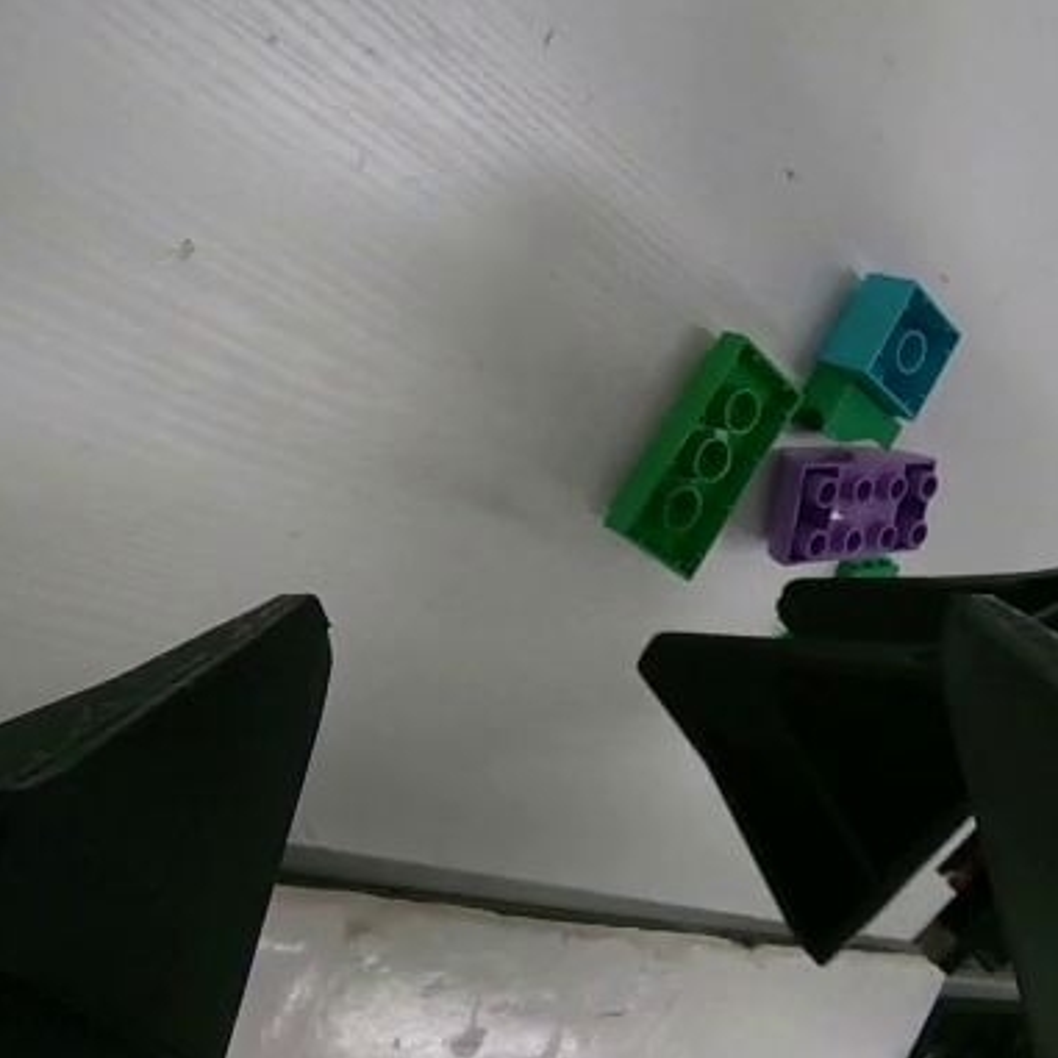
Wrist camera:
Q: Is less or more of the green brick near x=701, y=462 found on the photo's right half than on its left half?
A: more
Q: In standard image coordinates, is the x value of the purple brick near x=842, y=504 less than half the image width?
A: no
